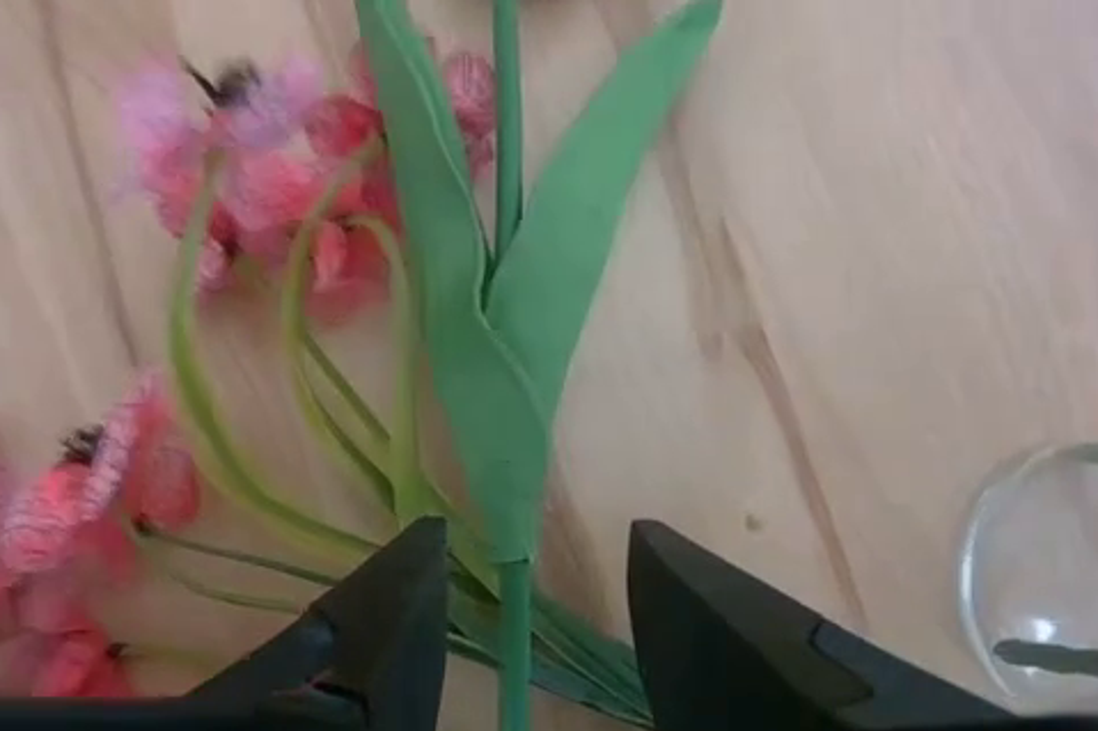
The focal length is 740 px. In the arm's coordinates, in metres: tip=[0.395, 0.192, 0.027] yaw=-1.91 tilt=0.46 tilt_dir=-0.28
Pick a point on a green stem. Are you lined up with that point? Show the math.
Green stem: pixel (512, 686)
Spot straight below the gripper: (541, 540)
Gap right in the image ≈ -0.005 m
Gap up in the image ≈ -0.023 m
Image right, in the arm's axes = (cos(yaw), sin(yaw)) = (cos(-1.91), sin(-1.91)) = (-0.333, -0.943)
Image up, in the arm's axes = (-sin(yaw), cos(yaw)) = (0.943, -0.333)
Move = gap right * image right + gap up * image up = -0.005 * (-0.333, -0.943) + (-0.023) * (0.943, -0.333) = (-0.020, 0.012) m
New position = tip + move = (0.395, 0.192) + (-0.020, 0.012) = (0.375, 0.204) m
Distance to move = sqrt((-0.020)^2 + 0.012^2) = 0.023 m
Lined up (within 0.02 m)? 0.023 >= 0.02, so no
